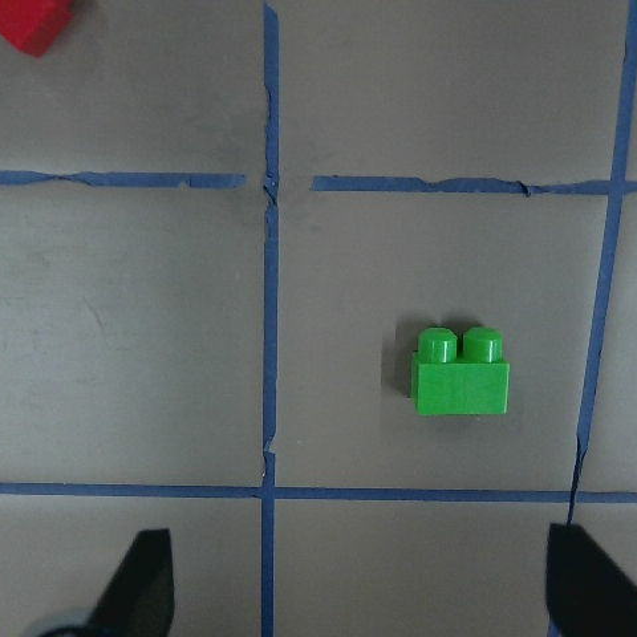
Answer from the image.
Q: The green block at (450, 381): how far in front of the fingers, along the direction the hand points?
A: 26.8 cm
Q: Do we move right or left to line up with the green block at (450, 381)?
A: right
